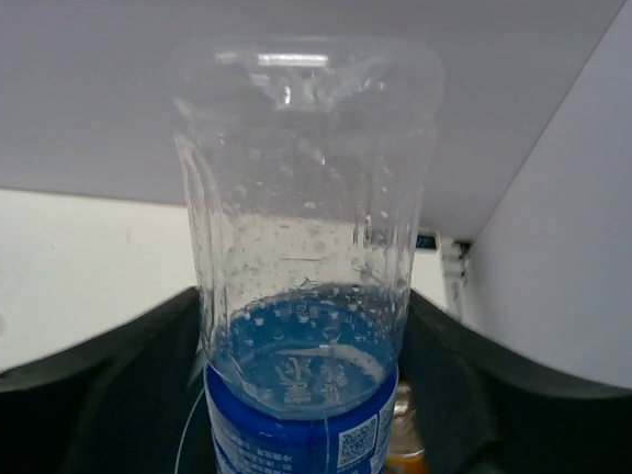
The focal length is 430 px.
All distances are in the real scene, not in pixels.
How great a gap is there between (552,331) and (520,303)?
0.234 ft

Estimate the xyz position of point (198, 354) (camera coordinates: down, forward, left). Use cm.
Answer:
(3.8, 13.9, 3.8)

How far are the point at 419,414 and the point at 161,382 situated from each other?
69 millimetres

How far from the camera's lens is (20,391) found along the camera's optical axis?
61 mm

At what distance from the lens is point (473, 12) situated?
0.41 metres

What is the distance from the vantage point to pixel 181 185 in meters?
0.61

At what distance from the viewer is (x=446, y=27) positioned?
1.378 feet

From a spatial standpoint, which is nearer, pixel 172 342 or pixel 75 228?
pixel 172 342

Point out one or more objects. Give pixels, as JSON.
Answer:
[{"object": "blue label", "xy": [297, 454]}]

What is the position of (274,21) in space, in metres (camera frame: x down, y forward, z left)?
(-0.211, 0.426, 0.040)

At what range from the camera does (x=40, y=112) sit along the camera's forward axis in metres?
0.53

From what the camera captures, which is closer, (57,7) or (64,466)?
(64,466)

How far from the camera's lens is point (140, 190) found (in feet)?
2.05

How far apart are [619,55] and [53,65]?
1.879 feet

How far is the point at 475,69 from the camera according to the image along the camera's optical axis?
451 millimetres

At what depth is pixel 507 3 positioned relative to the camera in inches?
15.70

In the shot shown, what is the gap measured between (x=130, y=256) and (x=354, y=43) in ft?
1.30

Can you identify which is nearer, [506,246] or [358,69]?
[358,69]
